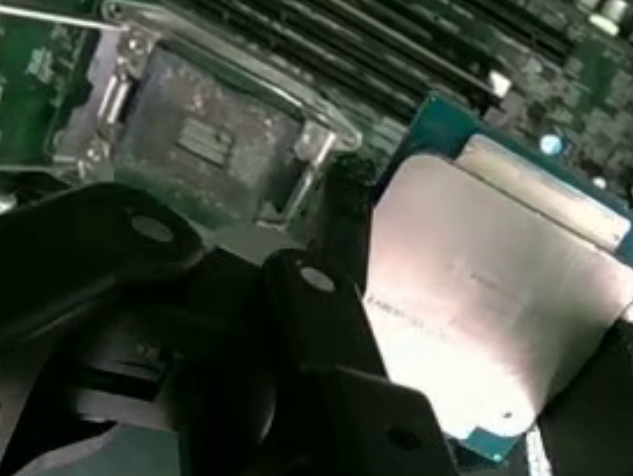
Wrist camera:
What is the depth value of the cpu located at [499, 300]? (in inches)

5.6 in

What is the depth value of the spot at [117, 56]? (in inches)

13.6 in

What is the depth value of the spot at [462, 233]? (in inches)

5.4 in

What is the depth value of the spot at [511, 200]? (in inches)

5.3 in

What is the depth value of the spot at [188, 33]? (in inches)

13.6 in

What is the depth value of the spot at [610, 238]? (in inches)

5.4 in

